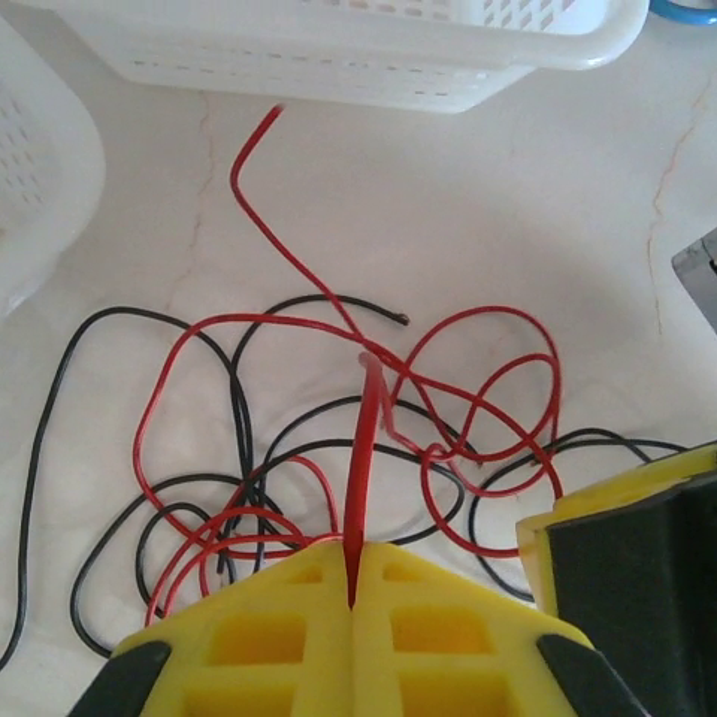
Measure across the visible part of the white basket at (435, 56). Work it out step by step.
Real size ≈ 22.5 cm
Opposite edges: (100, 56), (617, 56)
Size in pixels = 617 − 100 = 517 px
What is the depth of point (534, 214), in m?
0.33
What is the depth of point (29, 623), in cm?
25.5
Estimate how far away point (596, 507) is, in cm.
19.3
